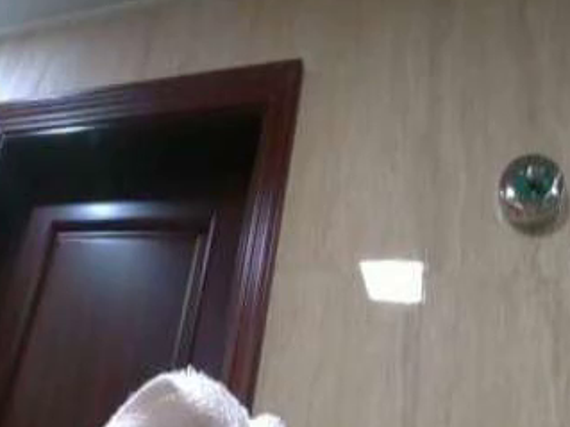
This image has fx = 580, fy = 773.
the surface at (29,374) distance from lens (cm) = 115.6
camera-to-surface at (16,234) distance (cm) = 134.6
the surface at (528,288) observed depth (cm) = 86.2
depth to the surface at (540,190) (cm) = 90.3
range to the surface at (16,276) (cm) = 129.2
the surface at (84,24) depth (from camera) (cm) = 147.4
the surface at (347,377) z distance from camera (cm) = 86.8
